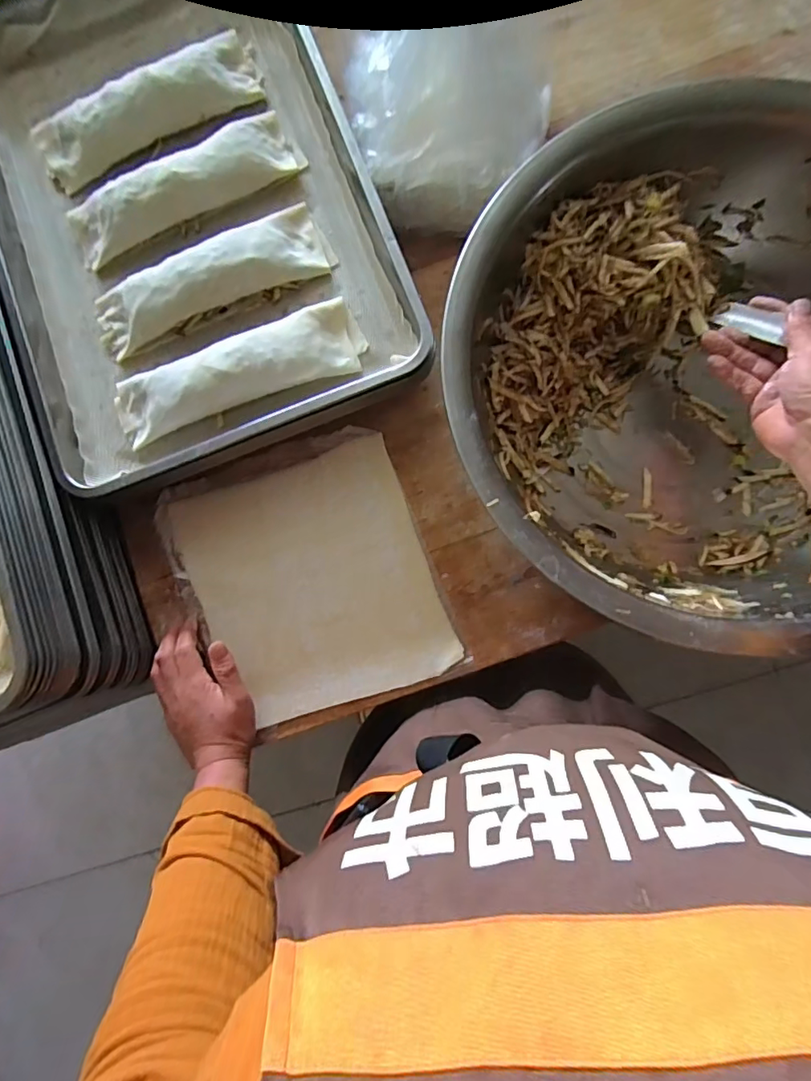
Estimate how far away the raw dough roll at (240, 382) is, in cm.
53.4
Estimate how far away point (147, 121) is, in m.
0.56
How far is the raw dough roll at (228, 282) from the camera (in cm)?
55.0
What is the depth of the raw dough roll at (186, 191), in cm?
56.5
